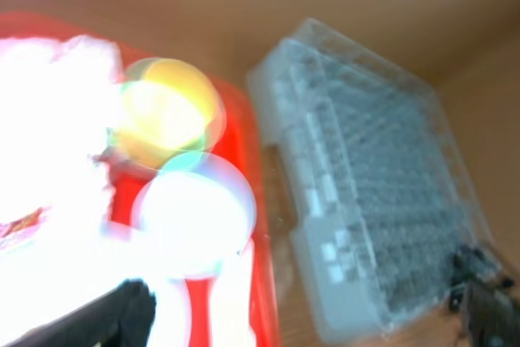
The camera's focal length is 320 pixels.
the red tray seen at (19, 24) approach depth from the jaw tips ... 283mm
claw alignment to the red tray ... 288mm to the left; 71mm up
